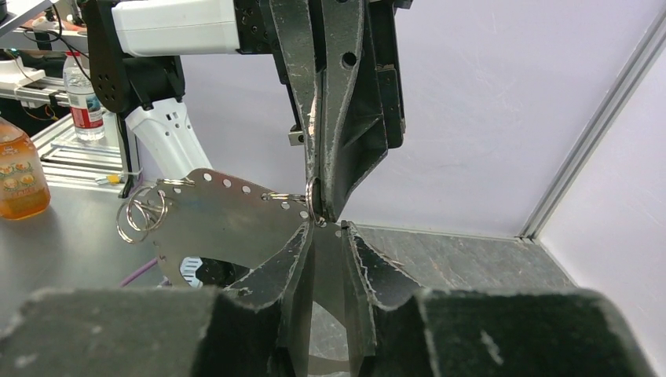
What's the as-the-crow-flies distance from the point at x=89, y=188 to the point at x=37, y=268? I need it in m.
0.228 metres
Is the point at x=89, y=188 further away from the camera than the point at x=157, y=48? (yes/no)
yes
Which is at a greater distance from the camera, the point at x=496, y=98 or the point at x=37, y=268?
the point at x=496, y=98
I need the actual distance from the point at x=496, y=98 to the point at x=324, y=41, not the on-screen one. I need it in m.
0.665 metres
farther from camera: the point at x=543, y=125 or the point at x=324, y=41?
the point at x=543, y=125
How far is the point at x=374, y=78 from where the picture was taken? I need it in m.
0.193 metres
